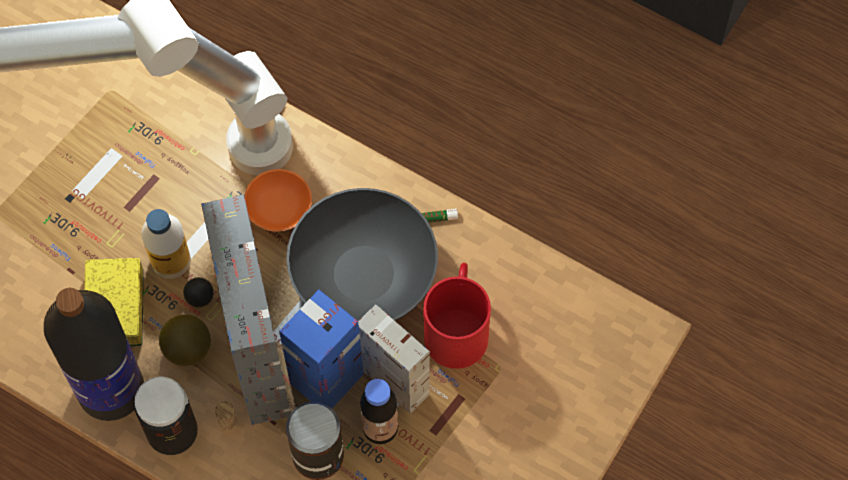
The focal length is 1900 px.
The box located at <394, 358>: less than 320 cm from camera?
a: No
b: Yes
b

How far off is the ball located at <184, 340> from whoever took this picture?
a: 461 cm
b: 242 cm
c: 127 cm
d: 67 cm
b

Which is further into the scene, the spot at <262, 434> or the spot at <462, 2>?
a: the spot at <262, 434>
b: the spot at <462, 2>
b

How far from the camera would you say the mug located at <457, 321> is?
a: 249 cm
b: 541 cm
a

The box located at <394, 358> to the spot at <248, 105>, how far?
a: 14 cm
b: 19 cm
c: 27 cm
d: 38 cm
d

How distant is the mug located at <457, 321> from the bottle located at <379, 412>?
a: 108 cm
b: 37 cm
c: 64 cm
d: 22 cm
d

